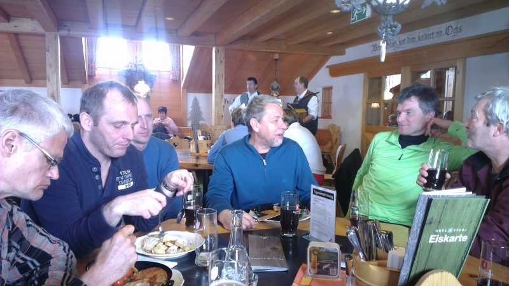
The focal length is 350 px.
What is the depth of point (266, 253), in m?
1.30
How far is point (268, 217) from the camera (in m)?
1.74
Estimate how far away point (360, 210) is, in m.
1.57
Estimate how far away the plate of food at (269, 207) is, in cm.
187.8
